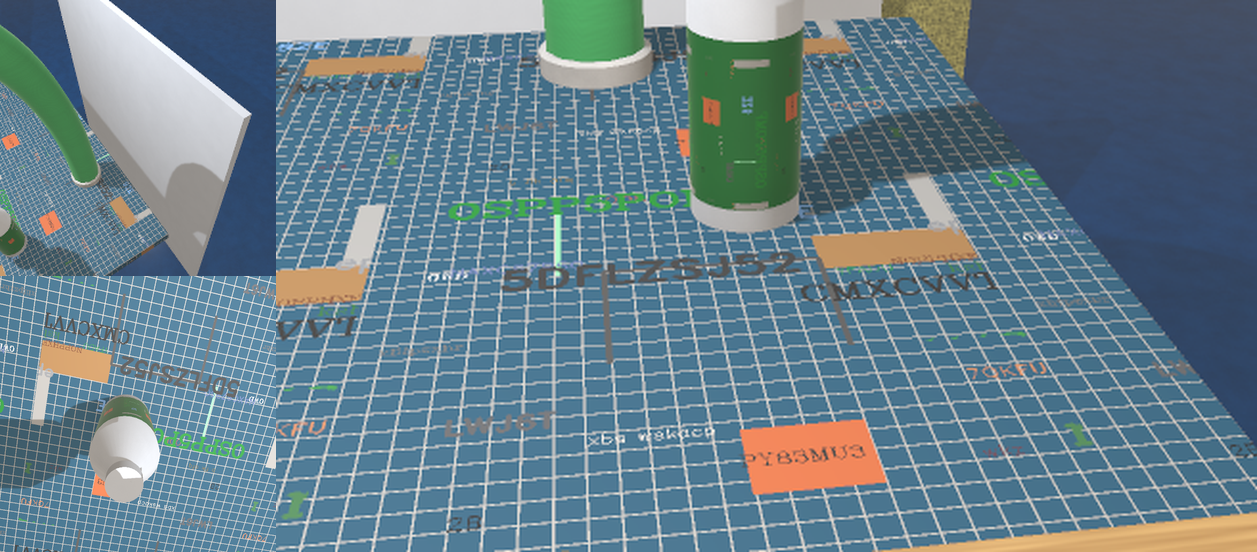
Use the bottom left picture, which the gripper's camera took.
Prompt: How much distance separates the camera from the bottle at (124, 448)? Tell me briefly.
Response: In camera coordinates, the bottle at (124, 448) has a depth of 26.0 centimeters.

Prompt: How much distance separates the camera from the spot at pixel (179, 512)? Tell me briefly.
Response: In camera coordinates, the spot at pixel (179, 512) has a depth of 47.0 centimeters.

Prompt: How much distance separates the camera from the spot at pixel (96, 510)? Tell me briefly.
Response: In camera coordinates, the spot at pixel (96, 510) has a depth of 46.3 centimeters.

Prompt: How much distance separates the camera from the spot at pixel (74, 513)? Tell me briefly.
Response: In camera coordinates, the spot at pixel (74, 513) has a depth of 46.4 centimeters.

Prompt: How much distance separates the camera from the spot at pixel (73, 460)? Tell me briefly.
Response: In camera coordinates, the spot at pixel (73, 460) has a depth of 44.2 centimeters.

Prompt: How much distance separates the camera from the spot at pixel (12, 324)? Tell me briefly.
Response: In camera coordinates, the spot at pixel (12, 324) has a depth of 39.4 centimeters.

